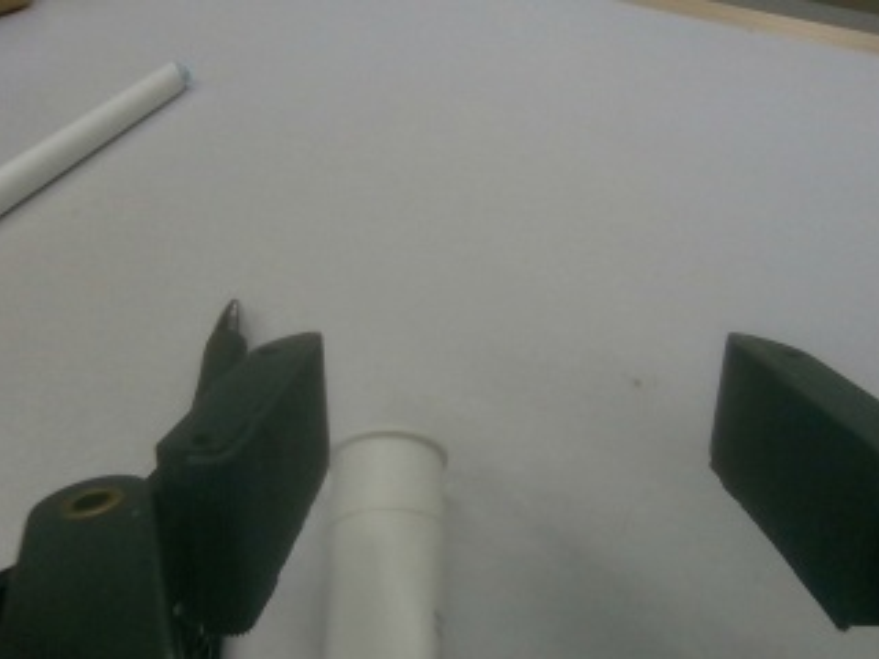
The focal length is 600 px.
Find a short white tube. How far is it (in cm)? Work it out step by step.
Pixel: (385, 547)
Endpoints: (331, 544), (440, 547)
Apparent size = √((440 - 331)² + (547 - 544)²) = 109 px
Physical size ≈ 2.1 cm
Distance from the camera = focal length · physical size / apparent size = 600 · 2.1 / 109 = 11.6 cm
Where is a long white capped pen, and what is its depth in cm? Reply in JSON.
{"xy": [37, 166], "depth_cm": 22.6}
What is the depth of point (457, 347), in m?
0.174
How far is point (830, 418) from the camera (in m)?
0.072
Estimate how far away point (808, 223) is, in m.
0.209
